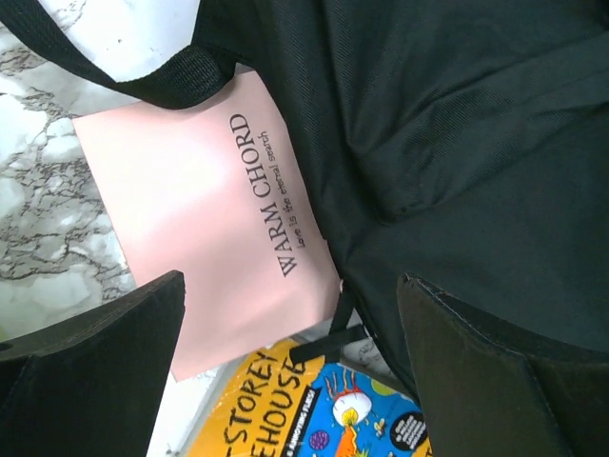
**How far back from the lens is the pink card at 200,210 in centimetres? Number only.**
21.0

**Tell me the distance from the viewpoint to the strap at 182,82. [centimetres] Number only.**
19.0

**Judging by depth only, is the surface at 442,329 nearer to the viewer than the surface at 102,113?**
Yep.

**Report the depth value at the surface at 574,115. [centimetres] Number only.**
23.0

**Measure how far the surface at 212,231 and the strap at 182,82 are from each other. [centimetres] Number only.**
8.0

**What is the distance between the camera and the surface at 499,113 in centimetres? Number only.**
21.0

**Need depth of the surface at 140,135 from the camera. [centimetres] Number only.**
20.2

